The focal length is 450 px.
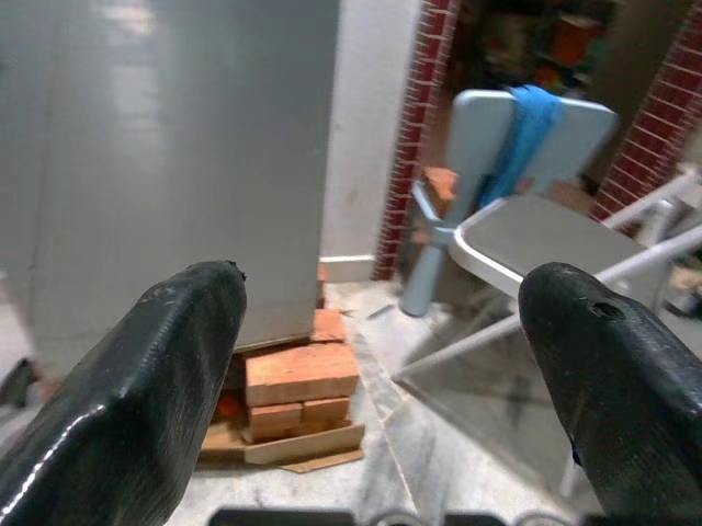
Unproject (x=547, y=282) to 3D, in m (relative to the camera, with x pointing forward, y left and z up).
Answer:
(0.093, -0.040, -0.004)

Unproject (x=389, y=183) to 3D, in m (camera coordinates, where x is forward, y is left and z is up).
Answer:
(1.199, -0.095, 0.213)

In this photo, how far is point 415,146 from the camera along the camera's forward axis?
3.754 feet

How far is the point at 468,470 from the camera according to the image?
927mm

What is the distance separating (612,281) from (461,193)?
47.8cm

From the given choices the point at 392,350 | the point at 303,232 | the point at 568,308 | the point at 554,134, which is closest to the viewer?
the point at 568,308

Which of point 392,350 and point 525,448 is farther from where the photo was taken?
point 392,350

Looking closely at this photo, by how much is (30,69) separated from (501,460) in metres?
1.029

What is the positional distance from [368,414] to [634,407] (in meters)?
0.994

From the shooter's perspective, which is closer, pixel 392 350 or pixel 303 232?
pixel 303 232

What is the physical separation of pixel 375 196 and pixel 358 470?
0.683 metres

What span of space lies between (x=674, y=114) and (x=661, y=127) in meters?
0.050

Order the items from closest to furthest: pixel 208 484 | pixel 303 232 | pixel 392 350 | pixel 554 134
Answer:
pixel 303 232 < pixel 208 484 < pixel 554 134 < pixel 392 350

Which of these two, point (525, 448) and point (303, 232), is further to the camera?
point (525, 448)

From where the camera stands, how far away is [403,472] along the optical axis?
910mm

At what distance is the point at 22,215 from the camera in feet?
1.828

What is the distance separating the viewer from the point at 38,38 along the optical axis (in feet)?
1.511

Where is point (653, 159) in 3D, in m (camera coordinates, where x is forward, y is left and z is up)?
(1.464, -0.982, 0.343)

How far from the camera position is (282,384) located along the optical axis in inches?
32.37

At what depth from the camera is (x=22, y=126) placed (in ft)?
1.644

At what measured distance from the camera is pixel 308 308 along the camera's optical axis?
0.841 metres

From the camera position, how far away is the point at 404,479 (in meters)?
0.897

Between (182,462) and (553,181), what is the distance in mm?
1154
